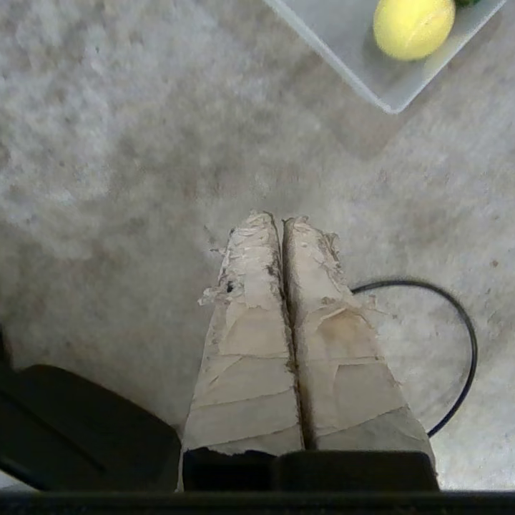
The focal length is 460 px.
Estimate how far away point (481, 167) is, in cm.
46.1
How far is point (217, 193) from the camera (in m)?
0.478
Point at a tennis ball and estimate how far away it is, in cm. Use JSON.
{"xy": [413, 27], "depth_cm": 38.0}
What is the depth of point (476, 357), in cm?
50.5
